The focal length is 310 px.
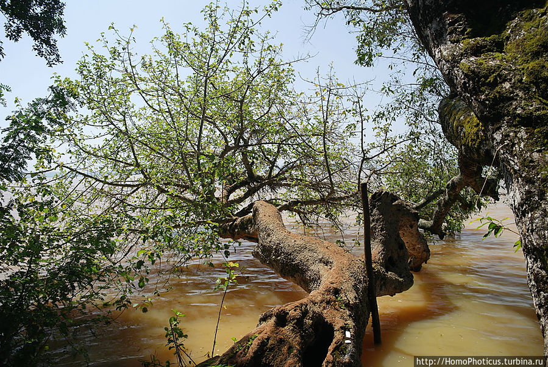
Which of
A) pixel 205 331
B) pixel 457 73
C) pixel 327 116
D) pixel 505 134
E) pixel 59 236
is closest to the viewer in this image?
pixel 505 134

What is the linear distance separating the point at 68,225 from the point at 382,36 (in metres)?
7.20

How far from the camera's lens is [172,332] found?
3.46 meters

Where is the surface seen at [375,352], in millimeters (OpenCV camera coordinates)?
(1423, 2357, 4387)

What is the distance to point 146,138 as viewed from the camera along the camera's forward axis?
20.8ft

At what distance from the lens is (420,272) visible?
883 centimetres

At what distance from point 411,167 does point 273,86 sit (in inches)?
163

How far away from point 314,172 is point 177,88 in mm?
3775

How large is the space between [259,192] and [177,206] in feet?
13.8

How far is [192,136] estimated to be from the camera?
24.8 feet

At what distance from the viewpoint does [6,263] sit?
336 centimetres

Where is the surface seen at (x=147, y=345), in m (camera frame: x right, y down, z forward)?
(-1.96, 2.50, 4.84)

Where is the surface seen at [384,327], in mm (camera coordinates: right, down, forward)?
(1833, 2394, 5211)

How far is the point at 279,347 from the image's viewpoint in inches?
111

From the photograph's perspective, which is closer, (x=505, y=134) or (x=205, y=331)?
(x=505, y=134)

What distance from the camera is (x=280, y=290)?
7.59 meters

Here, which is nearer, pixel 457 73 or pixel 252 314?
pixel 457 73

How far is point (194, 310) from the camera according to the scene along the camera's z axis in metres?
6.25

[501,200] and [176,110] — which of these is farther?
[501,200]

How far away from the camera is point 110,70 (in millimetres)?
6301

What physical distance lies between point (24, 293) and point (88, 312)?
3.59 meters

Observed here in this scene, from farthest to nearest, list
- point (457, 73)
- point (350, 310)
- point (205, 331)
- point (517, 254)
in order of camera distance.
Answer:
point (517, 254) > point (205, 331) > point (350, 310) > point (457, 73)

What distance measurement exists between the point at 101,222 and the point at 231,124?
4206 millimetres
